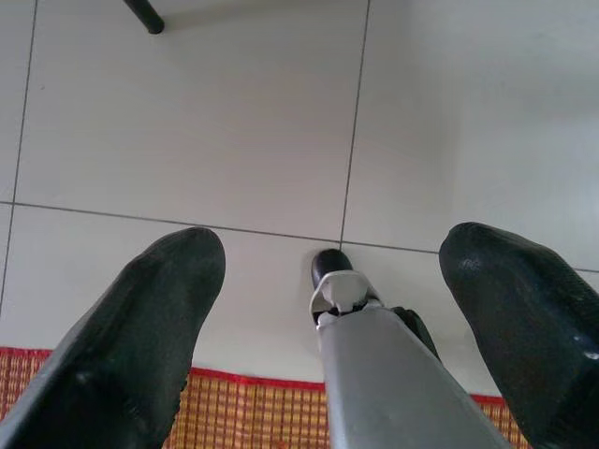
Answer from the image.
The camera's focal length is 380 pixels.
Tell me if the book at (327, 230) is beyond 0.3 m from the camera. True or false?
No book in view.
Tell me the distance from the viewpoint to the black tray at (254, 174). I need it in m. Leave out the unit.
Black tray not visible.
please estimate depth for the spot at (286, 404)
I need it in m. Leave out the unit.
0.609
